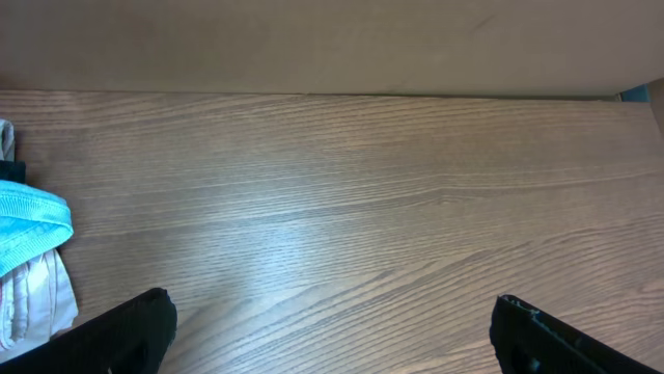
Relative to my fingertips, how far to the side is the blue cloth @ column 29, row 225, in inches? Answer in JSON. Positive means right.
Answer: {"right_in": -9.3}
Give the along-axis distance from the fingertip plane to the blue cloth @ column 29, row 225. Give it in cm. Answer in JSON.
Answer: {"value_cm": 14.8}
